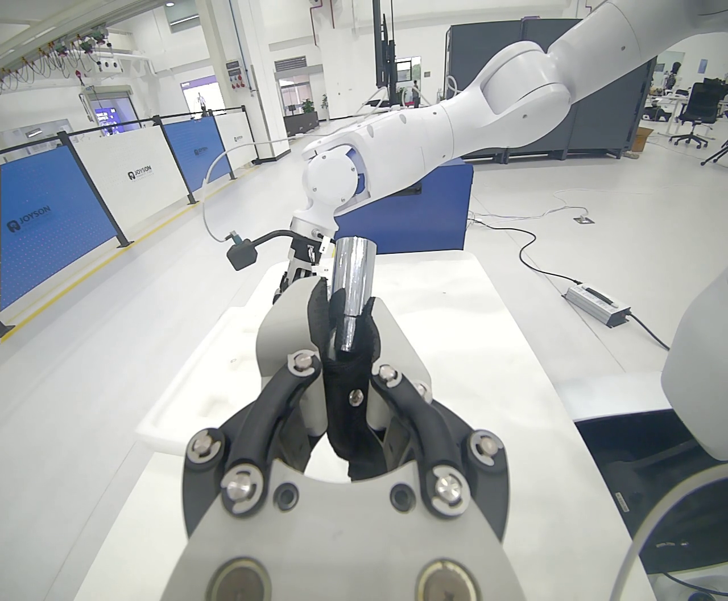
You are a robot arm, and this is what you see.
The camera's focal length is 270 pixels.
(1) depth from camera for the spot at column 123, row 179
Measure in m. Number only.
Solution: 3.10
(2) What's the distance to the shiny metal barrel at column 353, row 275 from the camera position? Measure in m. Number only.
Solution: 0.13
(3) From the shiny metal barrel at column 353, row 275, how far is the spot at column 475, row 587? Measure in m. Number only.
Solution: 0.11
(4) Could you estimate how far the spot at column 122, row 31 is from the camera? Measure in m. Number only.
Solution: 4.87
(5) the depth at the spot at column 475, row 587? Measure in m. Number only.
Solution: 0.04
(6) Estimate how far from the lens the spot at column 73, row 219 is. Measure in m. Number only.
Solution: 2.60
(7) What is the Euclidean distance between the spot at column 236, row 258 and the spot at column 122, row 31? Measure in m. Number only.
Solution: 8.42
